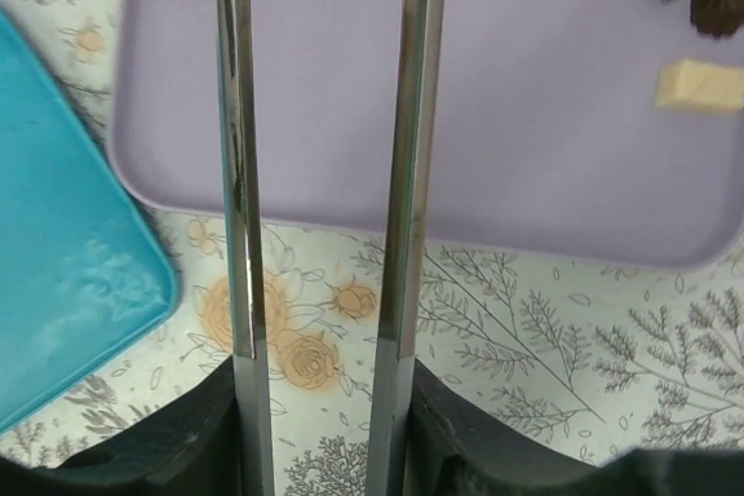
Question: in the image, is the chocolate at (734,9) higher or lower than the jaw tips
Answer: higher

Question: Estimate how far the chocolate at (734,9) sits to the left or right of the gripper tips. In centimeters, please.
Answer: right: 18.5

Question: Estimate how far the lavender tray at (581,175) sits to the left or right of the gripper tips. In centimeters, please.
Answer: right: 12.5

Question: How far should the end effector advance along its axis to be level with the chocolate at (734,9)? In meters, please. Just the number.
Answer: 0.176

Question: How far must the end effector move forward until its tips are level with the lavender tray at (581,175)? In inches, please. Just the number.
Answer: 5.3

